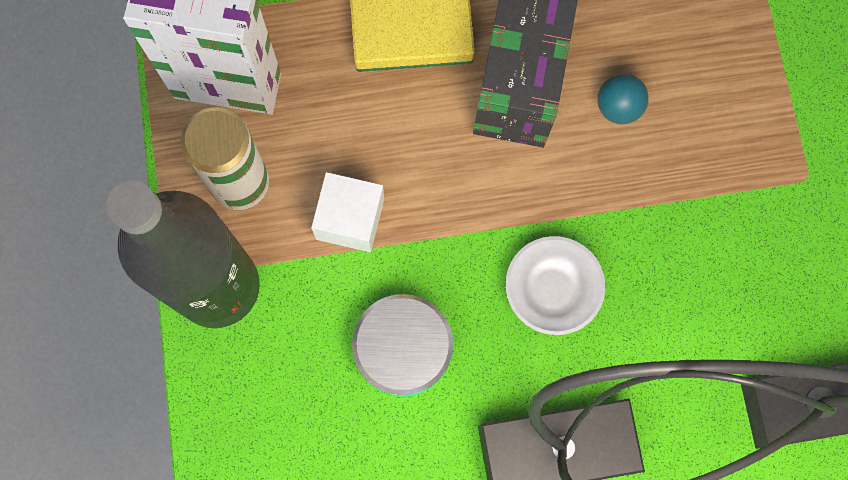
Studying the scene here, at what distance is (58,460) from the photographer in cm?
186.1

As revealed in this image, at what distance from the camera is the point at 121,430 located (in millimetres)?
1872

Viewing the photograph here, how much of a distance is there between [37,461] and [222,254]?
1244 millimetres

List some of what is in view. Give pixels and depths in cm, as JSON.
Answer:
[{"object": "can", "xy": [402, 345], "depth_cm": 92.4}, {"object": "ball", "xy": [623, 98], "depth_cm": 96.1}]

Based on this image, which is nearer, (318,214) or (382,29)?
(318,214)

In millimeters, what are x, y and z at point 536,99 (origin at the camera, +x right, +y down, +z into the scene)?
(92, -115, 909)

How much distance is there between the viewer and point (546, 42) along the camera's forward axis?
0.919 metres

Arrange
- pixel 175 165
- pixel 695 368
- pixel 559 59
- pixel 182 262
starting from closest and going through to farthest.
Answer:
pixel 695 368, pixel 182 262, pixel 559 59, pixel 175 165

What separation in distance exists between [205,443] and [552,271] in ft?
1.093

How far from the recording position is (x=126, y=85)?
78.62 inches

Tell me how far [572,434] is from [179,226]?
1.136ft

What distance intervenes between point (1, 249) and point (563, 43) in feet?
4.389

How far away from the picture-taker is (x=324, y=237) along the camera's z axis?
95.7 cm

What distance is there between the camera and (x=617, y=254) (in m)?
0.978

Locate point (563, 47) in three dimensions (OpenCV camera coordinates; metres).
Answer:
(0.116, -0.160, 0.918)

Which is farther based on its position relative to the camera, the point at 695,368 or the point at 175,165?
the point at 175,165

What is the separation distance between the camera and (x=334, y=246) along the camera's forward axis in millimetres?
976

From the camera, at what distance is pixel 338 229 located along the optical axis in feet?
3.046
